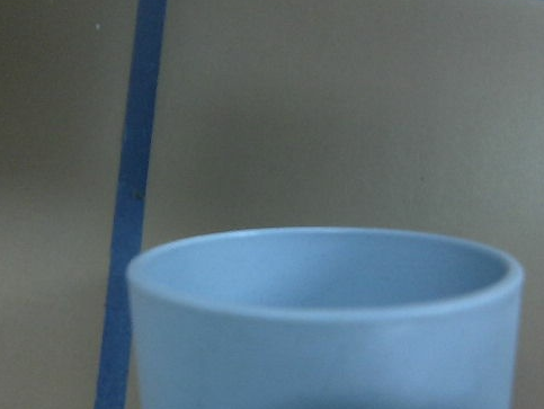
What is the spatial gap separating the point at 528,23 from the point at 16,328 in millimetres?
227

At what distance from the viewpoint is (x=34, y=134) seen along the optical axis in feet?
0.610

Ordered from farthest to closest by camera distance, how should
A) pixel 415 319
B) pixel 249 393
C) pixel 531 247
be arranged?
pixel 531 247 → pixel 415 319 → pixel 249 393

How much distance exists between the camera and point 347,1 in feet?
0.675

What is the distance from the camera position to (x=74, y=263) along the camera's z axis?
183 mm

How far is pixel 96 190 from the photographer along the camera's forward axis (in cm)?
18.6

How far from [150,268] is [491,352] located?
0.107 m

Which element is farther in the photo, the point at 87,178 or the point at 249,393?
the point at 87,178

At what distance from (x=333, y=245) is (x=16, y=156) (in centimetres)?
11.6

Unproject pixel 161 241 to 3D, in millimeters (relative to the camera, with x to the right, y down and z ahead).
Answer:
(-40, 13, 187)

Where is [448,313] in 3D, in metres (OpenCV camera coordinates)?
(0.045, 0.028, 0.134)

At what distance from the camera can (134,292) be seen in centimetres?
15.6

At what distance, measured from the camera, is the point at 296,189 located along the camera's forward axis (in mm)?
195

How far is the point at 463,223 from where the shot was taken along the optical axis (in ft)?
0.663

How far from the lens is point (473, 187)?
0.204m

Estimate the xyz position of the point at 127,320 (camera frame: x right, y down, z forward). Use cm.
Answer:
(-5.1, 4.1, 18.3)

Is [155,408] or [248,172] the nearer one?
[155,408]

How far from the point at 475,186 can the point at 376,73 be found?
5.8 cm

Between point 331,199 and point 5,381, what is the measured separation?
131 millimetres

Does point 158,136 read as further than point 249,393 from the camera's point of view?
Yes

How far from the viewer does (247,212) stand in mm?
192

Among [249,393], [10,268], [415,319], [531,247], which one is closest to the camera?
[249,393]

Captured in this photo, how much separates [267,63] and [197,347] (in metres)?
0.131
